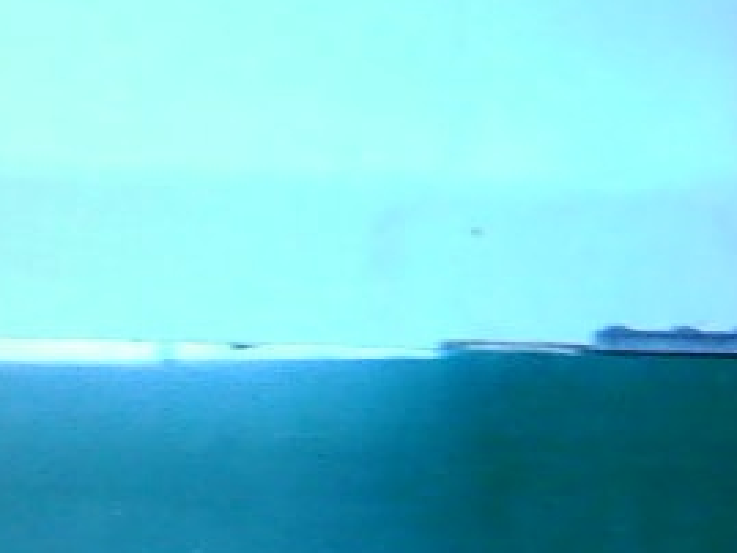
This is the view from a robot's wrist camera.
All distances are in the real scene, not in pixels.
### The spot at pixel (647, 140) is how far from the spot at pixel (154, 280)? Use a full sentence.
The spot at pixel (647, 140) lies at a distance from the spot at pixel (154, 280) of about 14.4 centimeters.

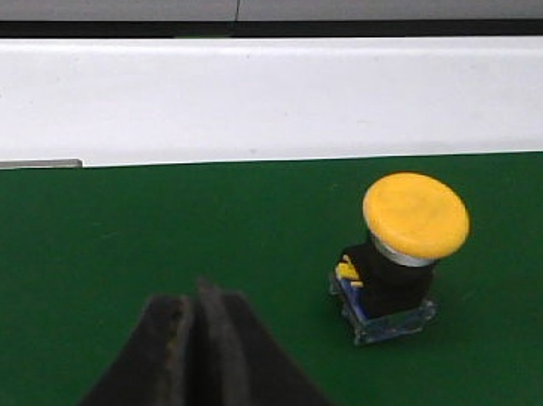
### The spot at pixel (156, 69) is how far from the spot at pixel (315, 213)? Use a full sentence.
The spot at pixel (156, 69) lies at a distance from the spot at pixel (315, 213) of about 21.0 centimeters.

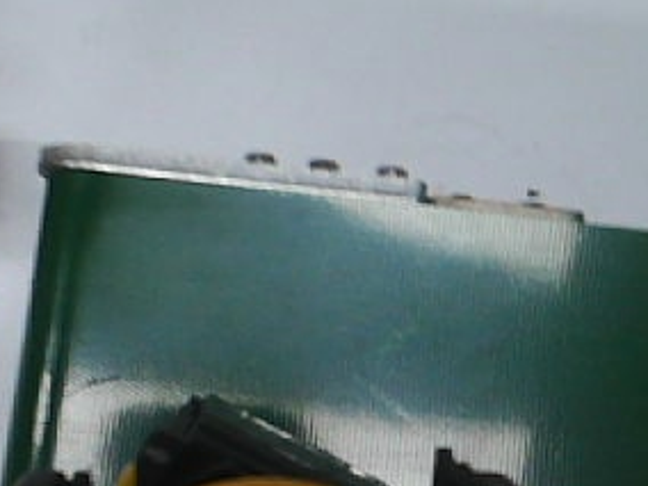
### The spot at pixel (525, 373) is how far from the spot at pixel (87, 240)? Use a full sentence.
The spot at pixel (525, 373) lies at a distance from the spot at pixel (87, 240) of about 9.3 centimeters.

